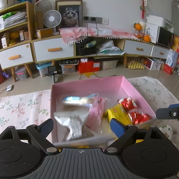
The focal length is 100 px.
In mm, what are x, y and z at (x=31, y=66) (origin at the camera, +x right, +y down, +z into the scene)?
(-595, -245, 934)

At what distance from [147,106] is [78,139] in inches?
7.79

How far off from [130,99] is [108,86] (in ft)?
0.373

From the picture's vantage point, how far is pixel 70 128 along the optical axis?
18.3cm

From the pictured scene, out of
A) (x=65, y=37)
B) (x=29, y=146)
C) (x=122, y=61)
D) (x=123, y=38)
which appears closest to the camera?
(x=29, y=146)

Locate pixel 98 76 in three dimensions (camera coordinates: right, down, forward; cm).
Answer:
(8.6, -12.7, 102.9)

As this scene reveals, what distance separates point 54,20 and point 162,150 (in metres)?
1.054

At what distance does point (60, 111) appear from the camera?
0.268m

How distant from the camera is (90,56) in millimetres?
980

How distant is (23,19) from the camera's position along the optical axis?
567mm

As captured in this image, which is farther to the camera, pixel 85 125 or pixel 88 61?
pixel 88 61

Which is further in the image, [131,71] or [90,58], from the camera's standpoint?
[131,71]

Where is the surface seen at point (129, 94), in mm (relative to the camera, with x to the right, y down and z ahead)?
(136, 17, 330)

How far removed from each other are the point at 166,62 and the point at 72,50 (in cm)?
148.8

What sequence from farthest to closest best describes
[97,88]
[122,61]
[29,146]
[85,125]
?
1. [122,61]
2. [97,88]
3. [85,125]
4. [29,146]

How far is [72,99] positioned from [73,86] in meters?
0.065

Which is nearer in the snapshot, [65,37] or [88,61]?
[65,37]

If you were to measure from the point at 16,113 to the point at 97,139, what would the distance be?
25.3 centimetres

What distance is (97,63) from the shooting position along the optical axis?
1.060 m

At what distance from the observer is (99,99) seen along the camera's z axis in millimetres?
270

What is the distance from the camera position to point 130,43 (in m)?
1.002

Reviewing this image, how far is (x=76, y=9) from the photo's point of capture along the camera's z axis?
33.23 inches

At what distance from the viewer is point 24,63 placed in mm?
801
